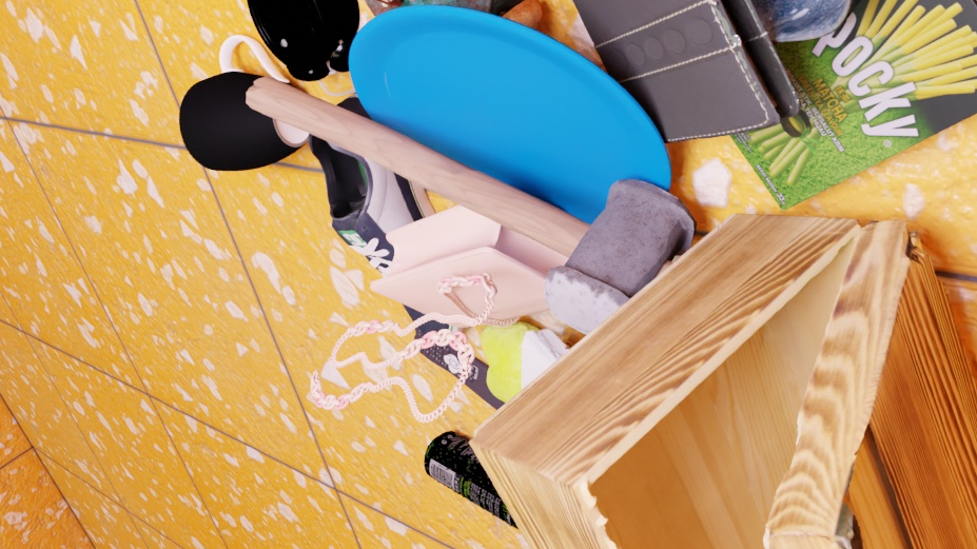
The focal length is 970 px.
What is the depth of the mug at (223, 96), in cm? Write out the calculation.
Edge pixels: (244, 35), (244, 170)
True size ~ 12.0 cm
Size in pixels = 170 - 35 = 135 px
Depth = focal length * true size / size in pixels = 970 * 12.0 / 135 = 86.2 cm
